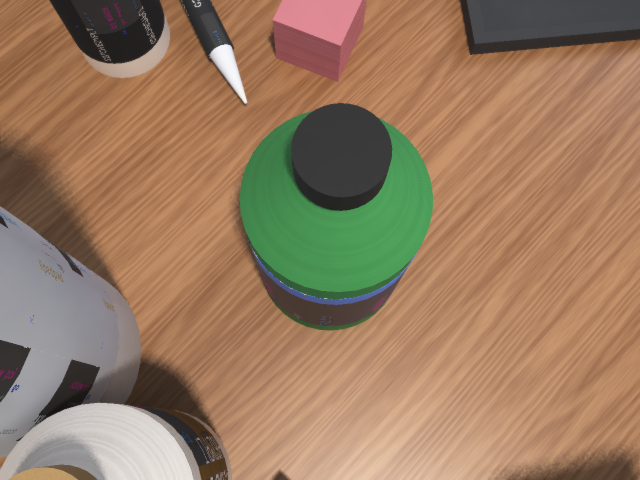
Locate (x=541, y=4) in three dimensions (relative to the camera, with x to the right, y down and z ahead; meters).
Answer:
(0.122, -0.130, 0.377)

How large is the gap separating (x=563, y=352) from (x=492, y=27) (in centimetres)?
17.7

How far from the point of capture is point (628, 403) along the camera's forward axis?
12.77 inches

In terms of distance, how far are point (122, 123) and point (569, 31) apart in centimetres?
24.1

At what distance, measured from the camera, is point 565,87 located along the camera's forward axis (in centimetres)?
36.7

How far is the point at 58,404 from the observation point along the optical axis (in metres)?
0.241

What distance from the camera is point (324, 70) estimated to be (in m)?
0.361

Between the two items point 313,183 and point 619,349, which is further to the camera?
point 619,349

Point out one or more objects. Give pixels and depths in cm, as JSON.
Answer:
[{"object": "block", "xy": [318, 33], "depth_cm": 33.3}]

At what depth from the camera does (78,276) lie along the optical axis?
25.6 cm

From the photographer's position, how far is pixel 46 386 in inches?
8.77

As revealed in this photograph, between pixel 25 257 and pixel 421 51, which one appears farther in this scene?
pixel 421 51

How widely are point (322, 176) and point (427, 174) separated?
0.196ft

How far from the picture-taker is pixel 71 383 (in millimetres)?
243

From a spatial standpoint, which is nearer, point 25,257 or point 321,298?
point 25,257

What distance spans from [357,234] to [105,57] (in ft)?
0.640

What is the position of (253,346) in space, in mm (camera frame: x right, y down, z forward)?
(-32, 51, 329)

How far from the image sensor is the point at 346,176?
200 mm
